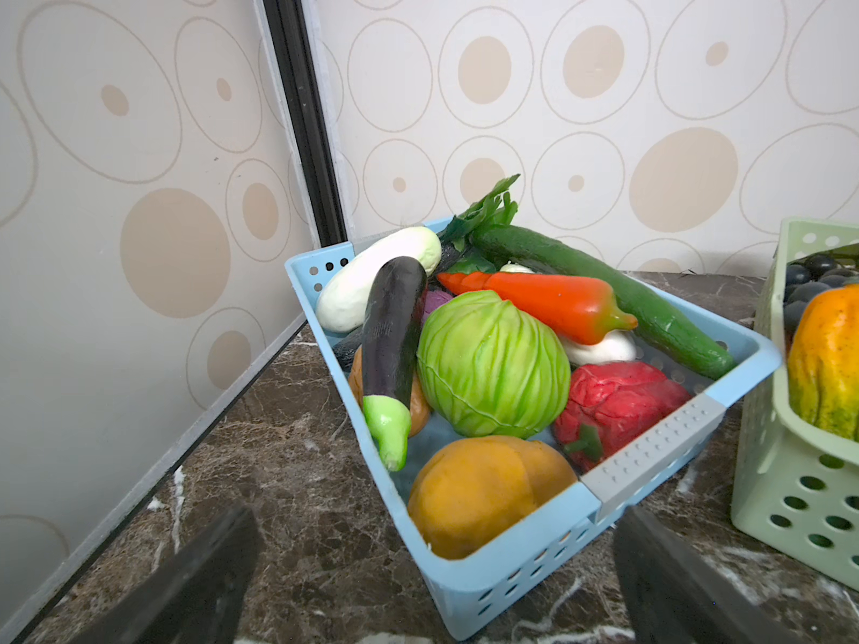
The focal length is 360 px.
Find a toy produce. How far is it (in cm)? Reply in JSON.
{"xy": [623, 396], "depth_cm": 19.9}
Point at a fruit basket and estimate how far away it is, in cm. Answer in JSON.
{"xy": [477, 584], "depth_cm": 11.4}
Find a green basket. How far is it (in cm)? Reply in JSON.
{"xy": [845, 506], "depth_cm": 15.3}
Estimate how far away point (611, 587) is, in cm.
18.0
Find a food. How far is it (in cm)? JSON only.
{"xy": [494, 372], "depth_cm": 19.0}
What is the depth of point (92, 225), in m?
0.251
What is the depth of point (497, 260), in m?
0.338
